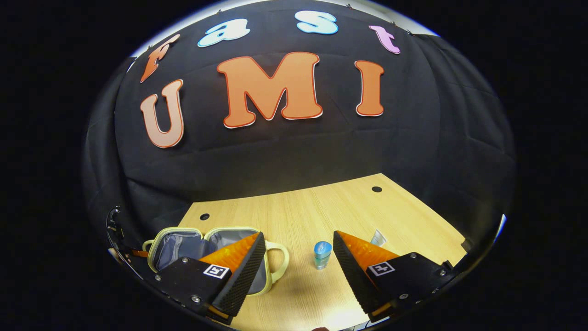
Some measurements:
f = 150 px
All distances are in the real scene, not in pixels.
Q1. Compute the norm of the vector from point column 358, row 77 to point column 213, row 172.
A1. 758mm.

Q2. Can you measure point column 373, row 117 to point column 172, row 203?
A2. 1143mm.

Q3. How far into the scene is point column 373, row 117, counting from the camera?
A3. 553mm.

Q4. please estimate depth for point column 172, row 203
A4. 597mm.

Q5. Kindly provide the distance between point column 188, row 142 and point column 285, row 248.
A5. 568mm.

Q6. Is point column 188, row 142 in front of point column 285, row 248, as seen from the camera? Return a boolean.
A6. False

